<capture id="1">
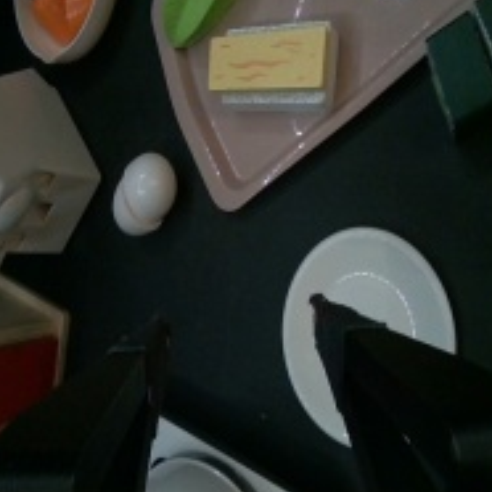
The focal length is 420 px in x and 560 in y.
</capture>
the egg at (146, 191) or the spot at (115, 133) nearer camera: egg at (146, 191)
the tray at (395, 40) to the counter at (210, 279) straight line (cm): 17.8
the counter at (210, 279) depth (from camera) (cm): 32.0
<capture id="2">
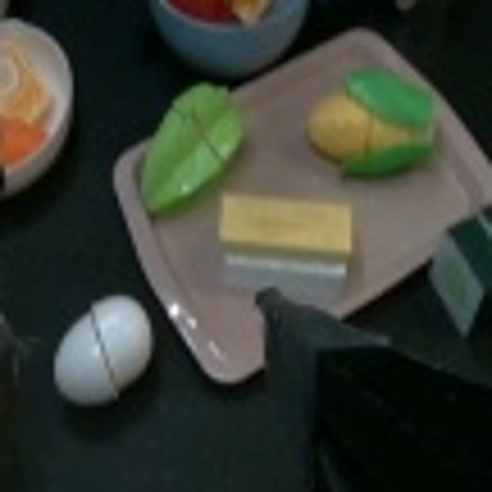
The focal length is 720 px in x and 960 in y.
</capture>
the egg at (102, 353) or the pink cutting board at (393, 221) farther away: pink cutting board
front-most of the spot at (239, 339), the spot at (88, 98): spot at (239, 339)
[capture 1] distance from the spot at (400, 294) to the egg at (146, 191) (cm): 18.0
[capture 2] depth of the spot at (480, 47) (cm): 57.4
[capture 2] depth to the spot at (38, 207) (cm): 47.0
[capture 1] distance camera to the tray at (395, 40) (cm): 27.3
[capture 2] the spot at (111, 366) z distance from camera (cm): 37.6
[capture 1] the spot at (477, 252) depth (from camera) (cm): 24.9
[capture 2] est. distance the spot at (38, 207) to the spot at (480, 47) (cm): 34.5
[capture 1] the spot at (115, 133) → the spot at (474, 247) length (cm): 28.8
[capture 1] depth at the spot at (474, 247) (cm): 25.0
